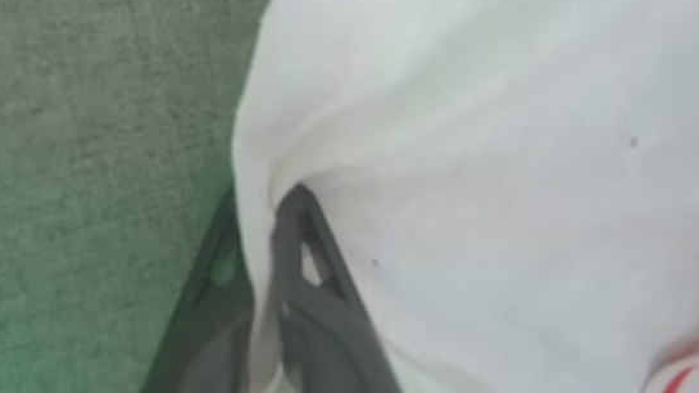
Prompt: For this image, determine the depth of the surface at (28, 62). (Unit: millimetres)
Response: 71 mm

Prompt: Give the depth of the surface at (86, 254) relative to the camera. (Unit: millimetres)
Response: 82 mm

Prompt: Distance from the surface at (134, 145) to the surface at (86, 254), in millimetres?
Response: 16 mm

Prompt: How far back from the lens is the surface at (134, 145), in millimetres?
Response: 79 mm

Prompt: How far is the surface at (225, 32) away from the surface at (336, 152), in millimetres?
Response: 25 mm

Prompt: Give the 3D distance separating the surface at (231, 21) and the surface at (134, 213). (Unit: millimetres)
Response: 29 mm

